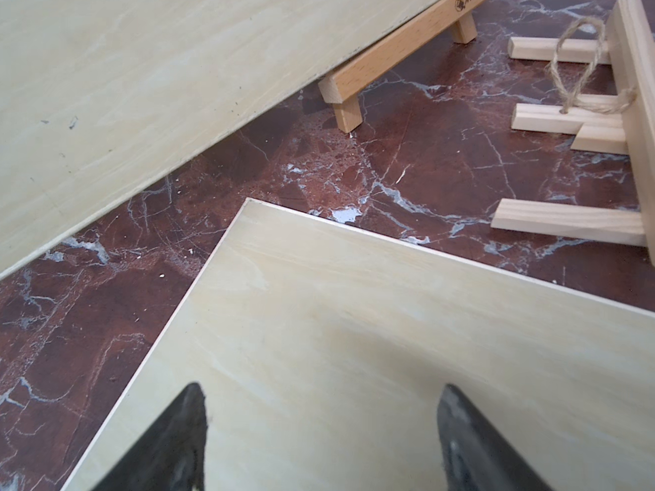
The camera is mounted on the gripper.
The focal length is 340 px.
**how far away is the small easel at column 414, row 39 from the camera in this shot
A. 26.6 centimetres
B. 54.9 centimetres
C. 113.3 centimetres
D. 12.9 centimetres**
A

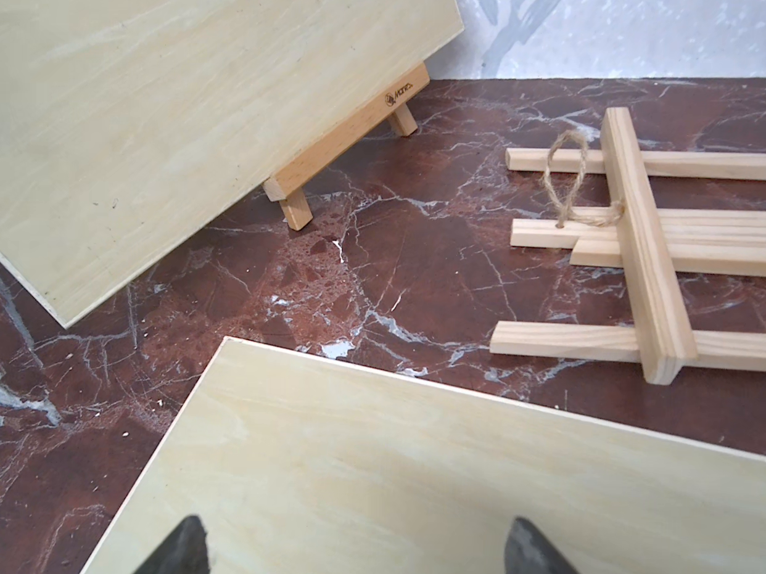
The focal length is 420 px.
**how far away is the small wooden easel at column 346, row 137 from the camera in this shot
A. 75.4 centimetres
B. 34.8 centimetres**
B

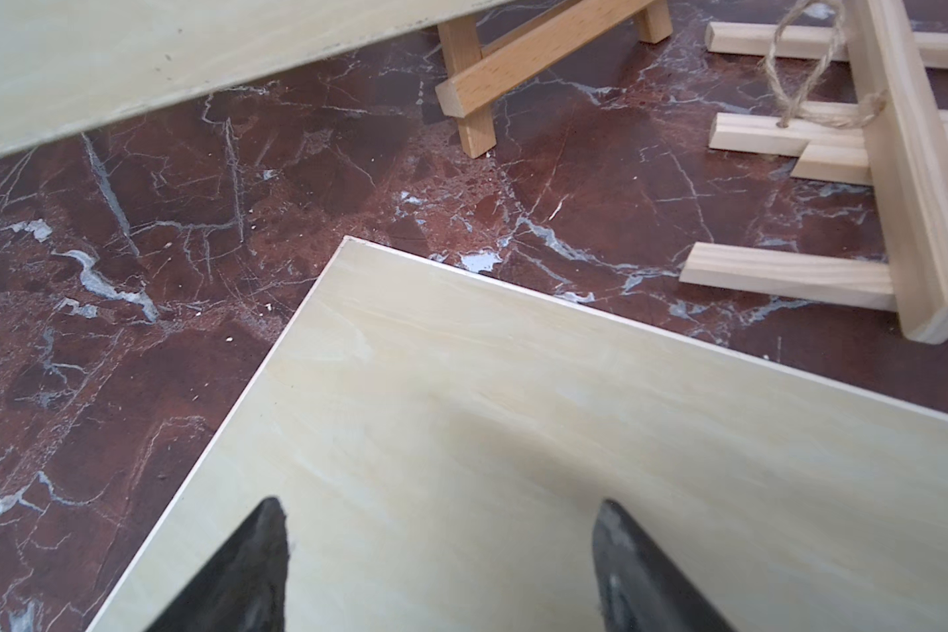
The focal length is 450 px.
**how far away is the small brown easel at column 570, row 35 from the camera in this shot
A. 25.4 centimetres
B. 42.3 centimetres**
A

